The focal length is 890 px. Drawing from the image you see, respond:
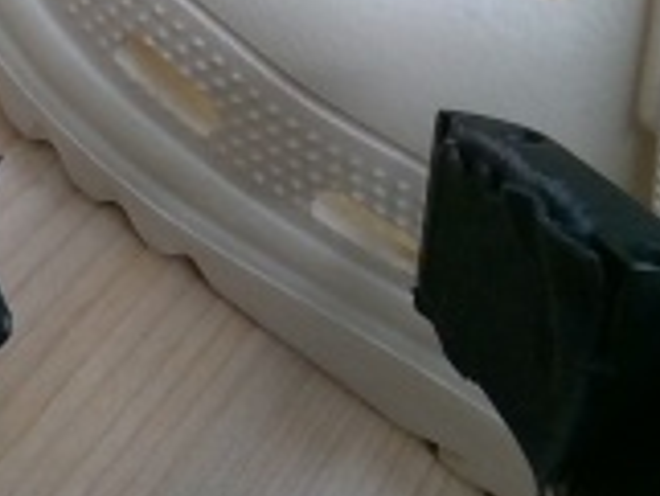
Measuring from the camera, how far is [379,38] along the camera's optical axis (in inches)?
4.67

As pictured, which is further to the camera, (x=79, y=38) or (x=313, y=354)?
(x=313, y=354)

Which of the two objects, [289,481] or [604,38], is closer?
[604,38]

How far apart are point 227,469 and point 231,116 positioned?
6.5cm

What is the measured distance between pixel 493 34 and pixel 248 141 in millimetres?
36

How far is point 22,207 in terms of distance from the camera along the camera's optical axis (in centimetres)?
14.7

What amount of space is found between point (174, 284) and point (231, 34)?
0.180ft

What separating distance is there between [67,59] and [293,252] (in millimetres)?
47

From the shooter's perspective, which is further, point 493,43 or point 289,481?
point 289,481

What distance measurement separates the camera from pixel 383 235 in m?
0.137

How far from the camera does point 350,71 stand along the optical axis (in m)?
0.121

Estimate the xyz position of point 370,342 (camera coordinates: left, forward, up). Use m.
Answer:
(-0.006, 0.154, -0.015)

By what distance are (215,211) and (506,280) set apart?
0.205 feet

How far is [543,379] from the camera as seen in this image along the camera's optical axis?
0.284ft

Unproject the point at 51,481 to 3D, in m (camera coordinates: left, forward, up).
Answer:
(0.045, 0.142, -0.038)

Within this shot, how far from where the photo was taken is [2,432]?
5.47 inches

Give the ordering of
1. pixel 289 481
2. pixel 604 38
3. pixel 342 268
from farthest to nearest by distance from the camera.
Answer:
pixel 289 481 → pixel 342 268 → pixel 604 38

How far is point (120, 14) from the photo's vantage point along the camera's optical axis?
0.404 ft

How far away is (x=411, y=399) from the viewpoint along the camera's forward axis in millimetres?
165

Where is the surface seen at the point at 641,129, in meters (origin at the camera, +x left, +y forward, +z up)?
(-0.036, 0.118, 0.015)

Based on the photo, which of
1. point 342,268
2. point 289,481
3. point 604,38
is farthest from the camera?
point 289,481

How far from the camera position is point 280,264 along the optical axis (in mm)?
146
